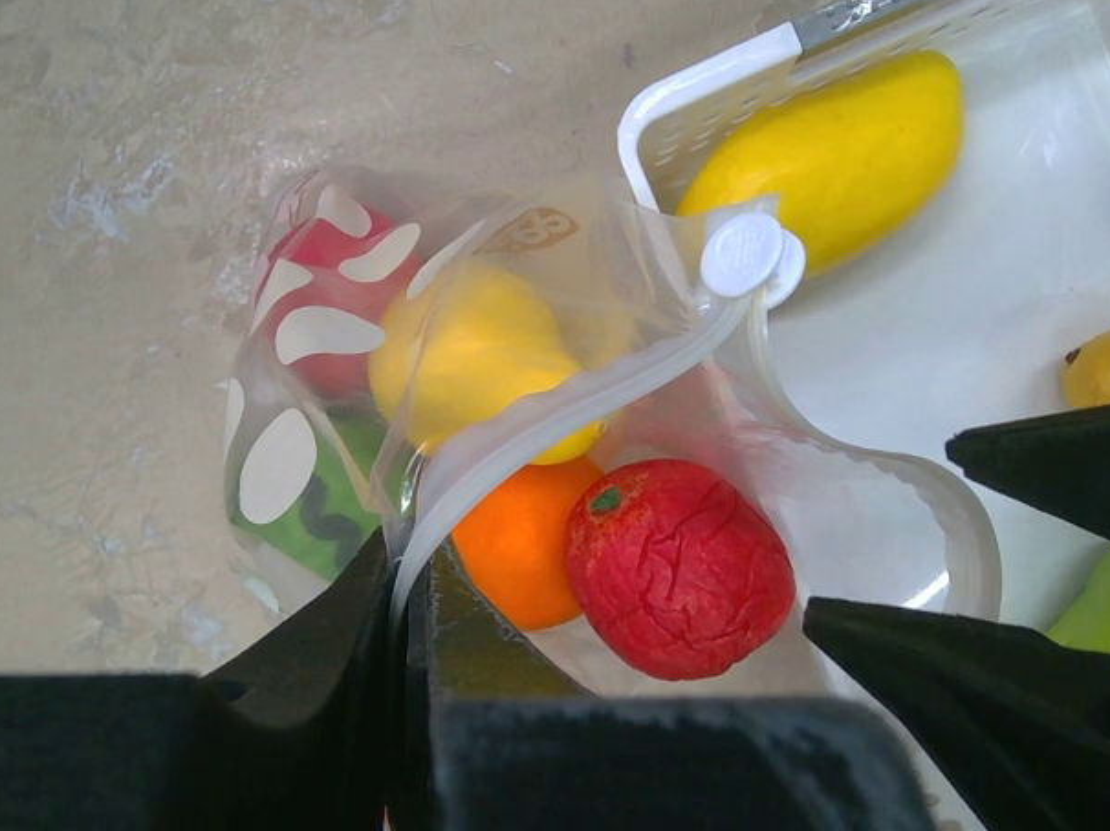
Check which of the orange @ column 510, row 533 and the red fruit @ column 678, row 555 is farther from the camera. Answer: Of the orange @ column 510, row 533 and the red fruit @ column 678, row 555, the one sitting further away is the orange.
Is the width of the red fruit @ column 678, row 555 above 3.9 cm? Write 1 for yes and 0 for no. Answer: 1
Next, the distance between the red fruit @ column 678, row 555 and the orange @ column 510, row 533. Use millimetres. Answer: The segment joining the red fruit @ column 678, row 555 and the orange @ column 510, row 533 has a length of 60 mm.
